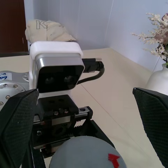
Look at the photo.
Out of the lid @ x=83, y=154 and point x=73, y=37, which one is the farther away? point x=73, y=37
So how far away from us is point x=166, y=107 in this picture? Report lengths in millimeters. 71 mm
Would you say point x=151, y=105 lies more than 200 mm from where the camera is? no
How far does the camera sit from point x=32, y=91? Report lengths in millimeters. 90 mm
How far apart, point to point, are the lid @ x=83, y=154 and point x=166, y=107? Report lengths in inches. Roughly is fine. 2 in
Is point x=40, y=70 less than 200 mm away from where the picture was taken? yes
